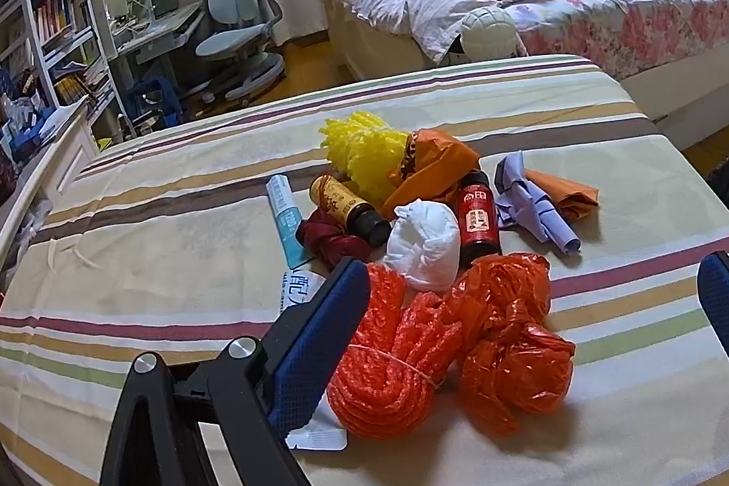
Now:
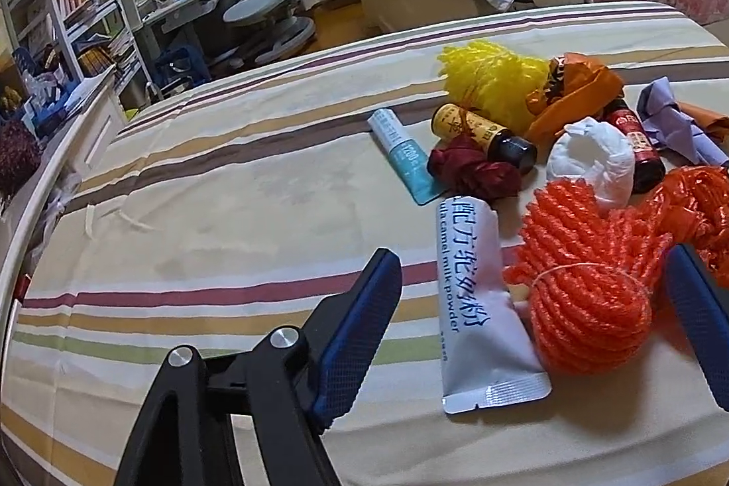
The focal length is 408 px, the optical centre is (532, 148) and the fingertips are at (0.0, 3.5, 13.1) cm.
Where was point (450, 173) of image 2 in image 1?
[309, 244]
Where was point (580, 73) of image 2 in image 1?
[429, 151]
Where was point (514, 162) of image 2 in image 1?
[364, 235]
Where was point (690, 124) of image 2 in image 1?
[539, 200]
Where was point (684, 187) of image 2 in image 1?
[482, 278]
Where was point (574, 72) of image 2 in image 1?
[424, 149]
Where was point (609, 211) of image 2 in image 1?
[416, 294]
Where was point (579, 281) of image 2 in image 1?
[348, 360]
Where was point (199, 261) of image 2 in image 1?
[129, 300]
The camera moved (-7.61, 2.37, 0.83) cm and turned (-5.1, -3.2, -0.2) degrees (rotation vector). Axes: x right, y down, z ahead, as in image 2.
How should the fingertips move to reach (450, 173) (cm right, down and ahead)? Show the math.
Match in image 1: (309, 244)
Lens distortion: too large to triangulate
Depth by eye ~ 21.2 cm
Right of the camera = (x - centre x) * depth / focal length = (450 - 532) * 21.2 / 408 = -4.3 cm
Down from the camera = (y - centre y) * depth / focal length = (173 - 148) * 21.2 / 408 = 1.3 cm
Offset = (right, down, depth) - fingertips = (-4.3, 1.3, 21.2) - (0.0, 3.5, 13.1) = (-4.3, -2.2, 8.1) cm
Between the fingers? no
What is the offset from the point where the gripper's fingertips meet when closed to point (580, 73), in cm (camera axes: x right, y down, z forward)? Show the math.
Match in image 1: (429, 151)
Lens distortion: small
Corrected for the turn = (429, 151) rotated by (5.1, 3.2, 0.2) degrees = (453, 114)
Parallax in x = 453 - 580 = -127 px
Pixels from centre = 453 - 532 = -79 px
Depth = (focal length * move right - pixels from centre * move ahead) / parallax = (408 * (-7.61) - (-79) * 0.83) / (-127) = (-3104.88 - (-65.57)) / (-127) = -3039.31 / (-127) = 23.9 cm
Right of the camera = (x - centre x) * depth / focal length = (580 - 532) * 23.9 / 408 = 2.8 cm
Down from the camera = (y - centre y) * depth / focal length = (73 - 148) * 23.9 / 408 = -4.4 cm
Offset = (right, down, depth) - fingertips = (2.8, -4.4, 23.9) - (0.0, 3.5, 13.1) = (2.8, -7.9, 10.8) cm
Between the fingers? no
